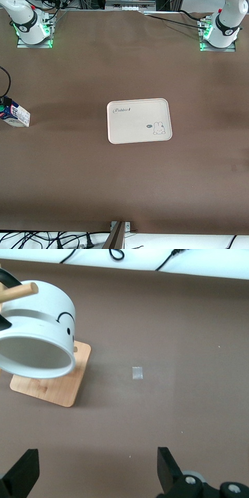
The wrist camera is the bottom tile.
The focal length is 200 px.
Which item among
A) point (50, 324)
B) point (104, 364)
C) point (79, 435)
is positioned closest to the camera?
point (50, 324)

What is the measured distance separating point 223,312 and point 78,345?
1.251 feet

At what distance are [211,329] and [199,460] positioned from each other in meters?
0.319

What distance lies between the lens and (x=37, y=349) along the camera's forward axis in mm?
251

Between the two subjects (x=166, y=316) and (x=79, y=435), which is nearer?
(x=79, y=435)

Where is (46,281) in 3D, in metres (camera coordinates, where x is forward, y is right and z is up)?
(0.523, -0.208, 0.247)

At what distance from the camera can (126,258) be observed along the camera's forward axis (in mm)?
553

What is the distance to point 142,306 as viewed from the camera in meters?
0.524

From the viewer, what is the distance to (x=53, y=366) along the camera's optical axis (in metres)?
0.263

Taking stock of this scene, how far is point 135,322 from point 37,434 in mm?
361

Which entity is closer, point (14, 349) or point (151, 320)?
point (14, 349)

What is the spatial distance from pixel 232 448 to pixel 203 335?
27.5cm

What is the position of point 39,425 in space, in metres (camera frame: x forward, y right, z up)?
(0.457, -0.199, -0.121)

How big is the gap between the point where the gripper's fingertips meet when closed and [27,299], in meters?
0.168

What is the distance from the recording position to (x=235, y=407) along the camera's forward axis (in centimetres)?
49.0

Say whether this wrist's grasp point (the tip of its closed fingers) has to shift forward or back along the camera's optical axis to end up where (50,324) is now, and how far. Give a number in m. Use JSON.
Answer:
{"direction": "forward", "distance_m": 0.041}

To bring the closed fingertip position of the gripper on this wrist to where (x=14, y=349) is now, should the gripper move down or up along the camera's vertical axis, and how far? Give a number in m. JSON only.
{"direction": "up", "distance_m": 0.092}

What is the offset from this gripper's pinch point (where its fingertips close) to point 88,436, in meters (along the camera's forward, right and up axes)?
(0.297, -0.062, -0.081)

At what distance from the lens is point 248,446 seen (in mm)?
475

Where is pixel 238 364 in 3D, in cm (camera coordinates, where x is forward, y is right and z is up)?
(50.9, 28.0, 2.2)

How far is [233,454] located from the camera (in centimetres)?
47.0

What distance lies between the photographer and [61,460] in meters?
0.446

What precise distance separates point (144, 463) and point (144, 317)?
0.354 meters

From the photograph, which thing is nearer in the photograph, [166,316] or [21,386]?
[21,386]

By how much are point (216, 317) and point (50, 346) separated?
446mm

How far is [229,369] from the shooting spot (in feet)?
1.660

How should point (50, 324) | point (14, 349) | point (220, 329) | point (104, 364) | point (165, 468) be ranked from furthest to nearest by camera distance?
point (220, 329)
point (104, 364)
point (14, 349)
point (50, 324)
point (165, 468)
